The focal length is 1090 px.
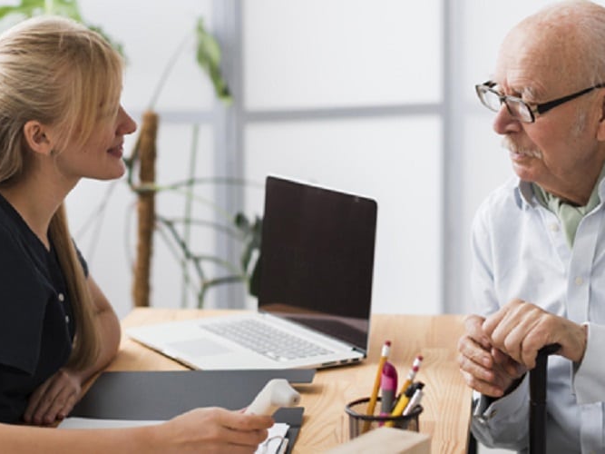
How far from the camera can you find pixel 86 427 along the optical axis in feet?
4.86

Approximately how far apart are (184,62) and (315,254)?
6.05 feet

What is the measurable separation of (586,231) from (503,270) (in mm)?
171

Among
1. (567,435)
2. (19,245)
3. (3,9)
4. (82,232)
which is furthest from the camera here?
(82,232)

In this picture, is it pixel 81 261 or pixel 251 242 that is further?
pixel 251 242

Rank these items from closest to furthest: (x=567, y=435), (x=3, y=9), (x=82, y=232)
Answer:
(x=567, y=435) → (x=3, y=9) → (x=82, y=232)

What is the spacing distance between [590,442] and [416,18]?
206cm

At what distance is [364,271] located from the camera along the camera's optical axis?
5.84ft

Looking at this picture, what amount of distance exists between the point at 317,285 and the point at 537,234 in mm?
390

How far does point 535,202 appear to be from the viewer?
1734 mm

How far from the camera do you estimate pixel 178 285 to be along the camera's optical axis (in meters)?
3.72

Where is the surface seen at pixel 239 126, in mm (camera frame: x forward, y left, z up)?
(3591, 206, 330)

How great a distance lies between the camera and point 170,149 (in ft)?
11.9

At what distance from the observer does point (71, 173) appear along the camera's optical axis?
1.56m

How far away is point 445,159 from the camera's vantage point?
3488 mm

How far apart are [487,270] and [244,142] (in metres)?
1.90

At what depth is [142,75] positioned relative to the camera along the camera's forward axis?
11.8ft

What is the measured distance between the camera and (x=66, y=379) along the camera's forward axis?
1594 millimetres

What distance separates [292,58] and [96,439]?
2.43 metres

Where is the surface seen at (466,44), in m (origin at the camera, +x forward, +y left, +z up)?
(3.42, -0.52, 0.57)

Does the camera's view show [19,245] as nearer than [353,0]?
Yes

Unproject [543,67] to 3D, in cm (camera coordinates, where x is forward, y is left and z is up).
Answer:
(159, -35, 23)

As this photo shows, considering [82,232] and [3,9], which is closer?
[3,9]
